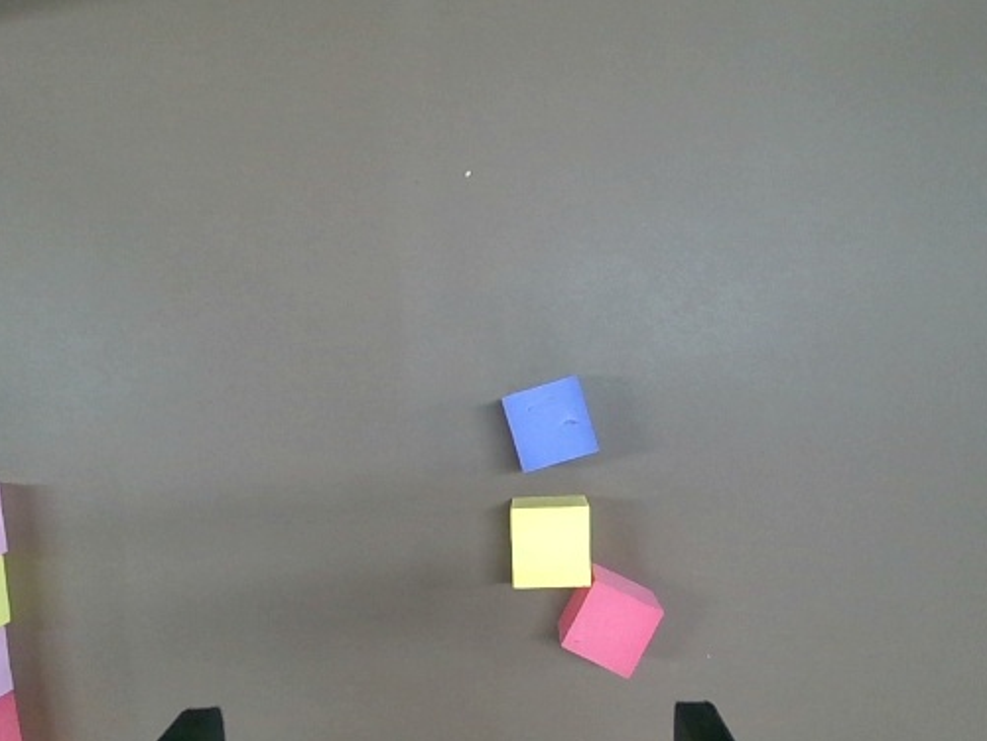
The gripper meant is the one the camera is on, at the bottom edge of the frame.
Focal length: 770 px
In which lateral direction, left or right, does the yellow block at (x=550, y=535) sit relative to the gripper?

Right.

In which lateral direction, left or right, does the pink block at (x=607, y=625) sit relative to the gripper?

Right.

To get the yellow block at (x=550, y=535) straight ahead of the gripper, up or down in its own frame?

Down.

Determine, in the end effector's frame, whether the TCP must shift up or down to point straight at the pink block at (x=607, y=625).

Down.

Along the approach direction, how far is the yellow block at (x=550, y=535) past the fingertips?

16.2 in.

